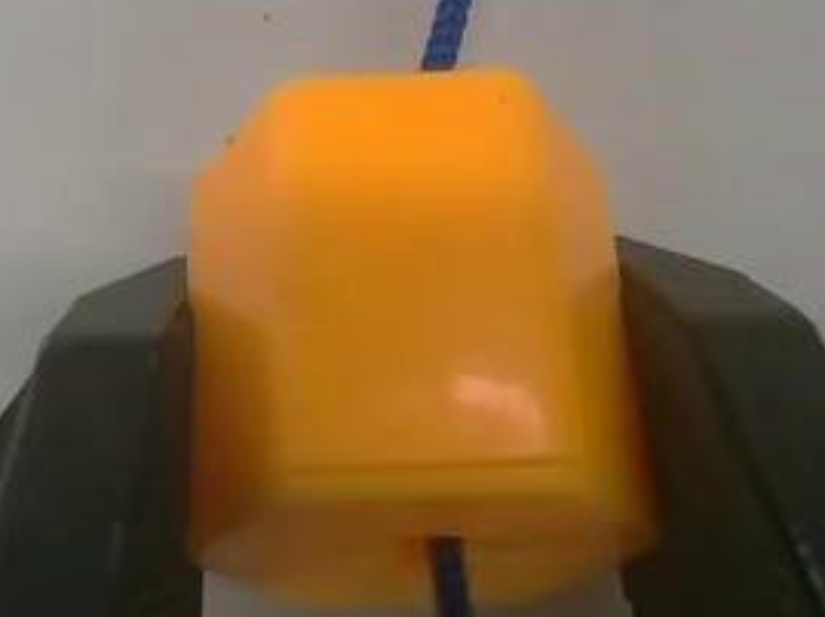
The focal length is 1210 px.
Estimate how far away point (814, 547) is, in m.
0.061
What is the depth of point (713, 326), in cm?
7.4
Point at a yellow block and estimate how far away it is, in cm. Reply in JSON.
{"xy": [400, 268], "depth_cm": 7.7}
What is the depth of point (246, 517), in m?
0.074
